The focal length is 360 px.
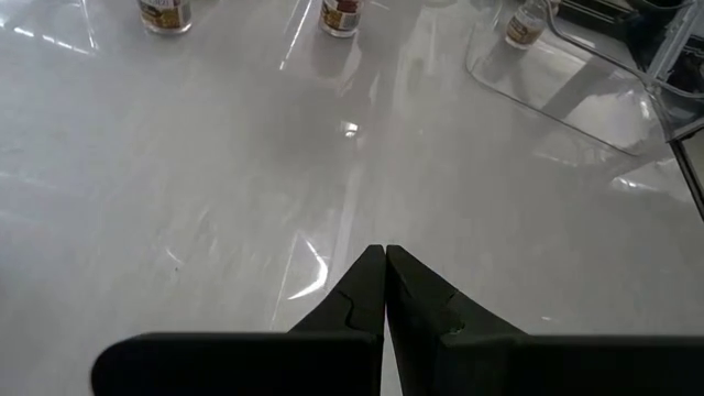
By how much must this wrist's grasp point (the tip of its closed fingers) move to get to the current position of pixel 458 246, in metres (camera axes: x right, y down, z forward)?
(0.071, 0.017, 0.170)

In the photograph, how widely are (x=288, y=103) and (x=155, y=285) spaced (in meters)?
0.177

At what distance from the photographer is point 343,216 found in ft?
0.873

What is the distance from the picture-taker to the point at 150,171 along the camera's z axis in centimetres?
24.4

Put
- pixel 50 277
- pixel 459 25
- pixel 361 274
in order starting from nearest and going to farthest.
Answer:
pixel 361 274, pixel 50 277, pixel 459 25

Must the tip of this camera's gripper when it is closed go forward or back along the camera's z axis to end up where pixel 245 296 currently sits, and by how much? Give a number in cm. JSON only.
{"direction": "forward", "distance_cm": 11.0}

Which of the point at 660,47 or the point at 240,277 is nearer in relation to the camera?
the point at 240,277

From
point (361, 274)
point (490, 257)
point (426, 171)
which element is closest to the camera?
point (361, 274)

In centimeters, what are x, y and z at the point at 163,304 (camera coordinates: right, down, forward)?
(-11.1, 6.0, 20.6)

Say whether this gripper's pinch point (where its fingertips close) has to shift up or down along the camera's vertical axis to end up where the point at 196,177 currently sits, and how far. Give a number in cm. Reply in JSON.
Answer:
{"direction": "up", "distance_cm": 3.6}

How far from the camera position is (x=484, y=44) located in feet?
1.425

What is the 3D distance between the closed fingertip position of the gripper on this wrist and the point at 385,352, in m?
0.139

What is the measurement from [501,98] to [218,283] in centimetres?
33.9

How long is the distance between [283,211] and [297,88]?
126mm

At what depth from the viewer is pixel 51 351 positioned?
18.2 centimetres

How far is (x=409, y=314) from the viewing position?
0.243ft

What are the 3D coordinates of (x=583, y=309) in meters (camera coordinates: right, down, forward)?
(0.182, 0.086, 0.281)

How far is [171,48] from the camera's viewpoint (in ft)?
0.997

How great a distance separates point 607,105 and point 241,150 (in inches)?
17.48

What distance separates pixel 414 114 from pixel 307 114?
0.339 ft

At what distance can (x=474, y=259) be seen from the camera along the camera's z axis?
10.92 inches

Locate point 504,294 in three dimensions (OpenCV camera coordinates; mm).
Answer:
(113, 70, 268)

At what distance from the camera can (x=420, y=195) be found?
29.4 cm

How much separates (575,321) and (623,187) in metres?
0.180

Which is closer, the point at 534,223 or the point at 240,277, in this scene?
the point at 240,277

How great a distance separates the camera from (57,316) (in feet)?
0.623

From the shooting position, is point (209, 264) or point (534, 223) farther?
point (534, 223)
